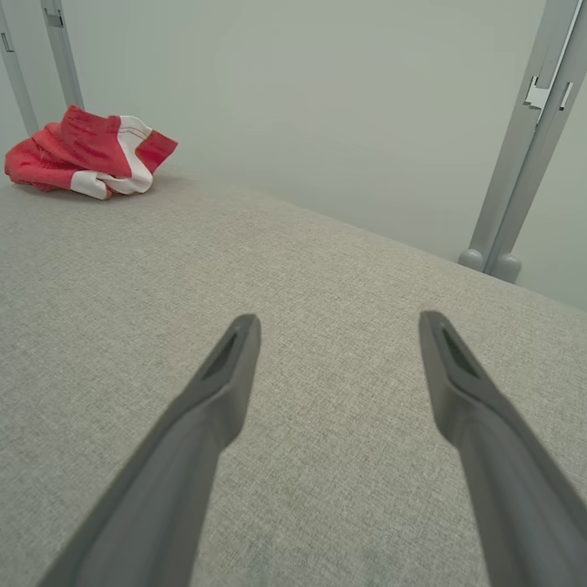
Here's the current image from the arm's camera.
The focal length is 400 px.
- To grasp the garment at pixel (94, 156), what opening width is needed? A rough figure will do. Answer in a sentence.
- Edge to edge, the garment at pixel (94, 156) spans 79 mm.
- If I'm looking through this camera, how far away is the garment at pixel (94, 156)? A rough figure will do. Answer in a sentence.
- The camera depth at the garment at pixel (94, 156) is 385 mm.
